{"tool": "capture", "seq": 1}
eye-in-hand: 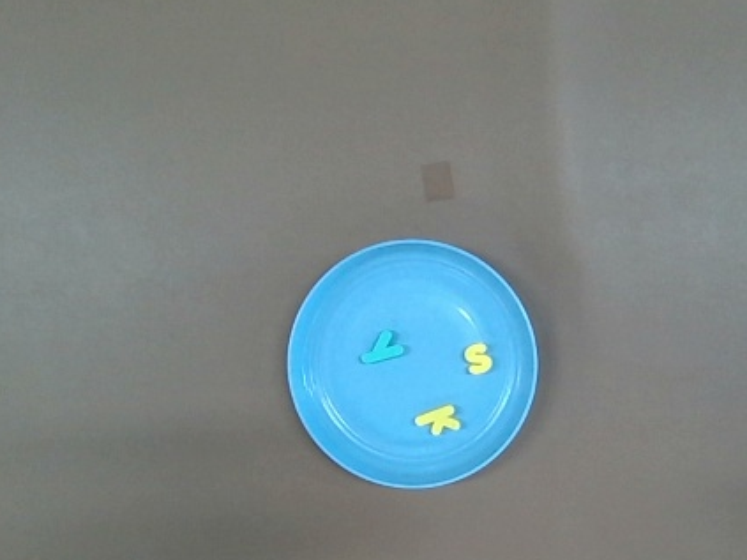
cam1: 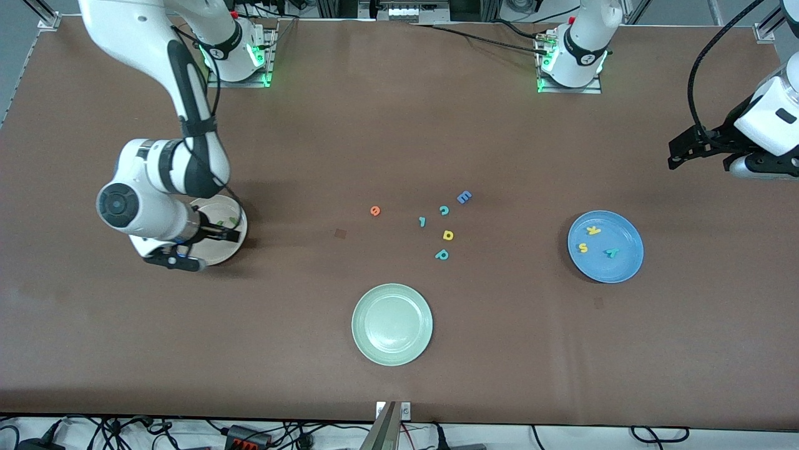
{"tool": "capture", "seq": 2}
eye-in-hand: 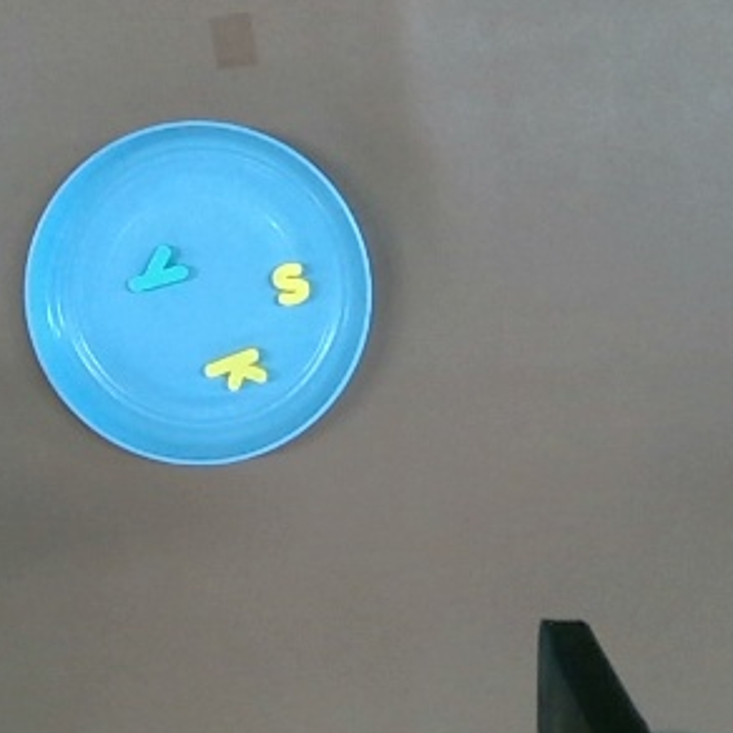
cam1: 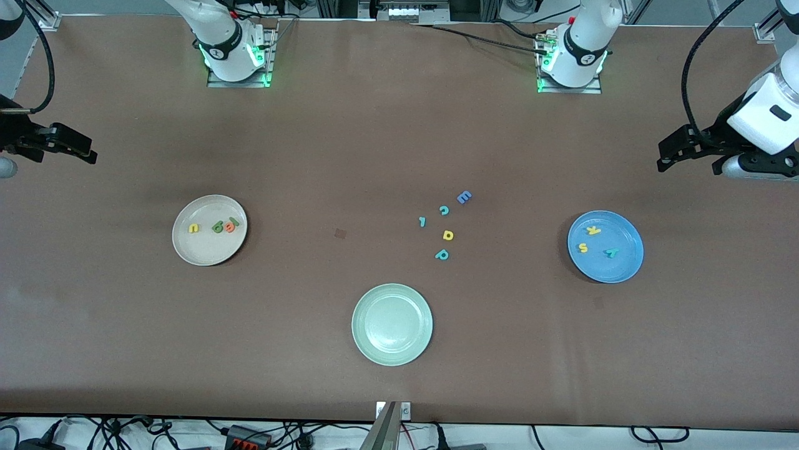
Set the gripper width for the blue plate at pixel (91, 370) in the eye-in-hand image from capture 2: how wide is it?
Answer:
200 millimetres
